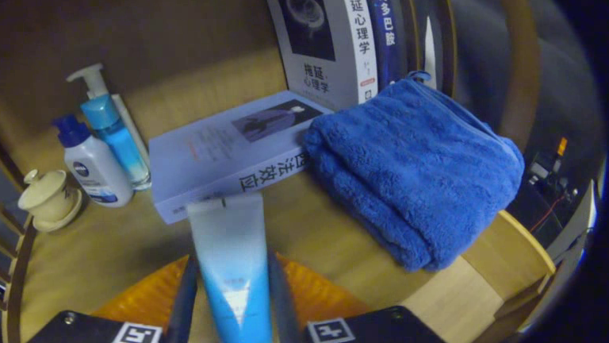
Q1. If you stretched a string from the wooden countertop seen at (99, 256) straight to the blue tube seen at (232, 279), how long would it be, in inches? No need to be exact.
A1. ~7 in

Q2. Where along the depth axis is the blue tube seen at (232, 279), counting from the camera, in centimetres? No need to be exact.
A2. ~12 cm

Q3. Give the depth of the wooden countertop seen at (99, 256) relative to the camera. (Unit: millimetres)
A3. ~184 mm

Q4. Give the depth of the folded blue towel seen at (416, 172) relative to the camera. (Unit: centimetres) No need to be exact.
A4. ~18 cm

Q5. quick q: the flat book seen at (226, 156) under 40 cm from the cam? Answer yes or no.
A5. yes

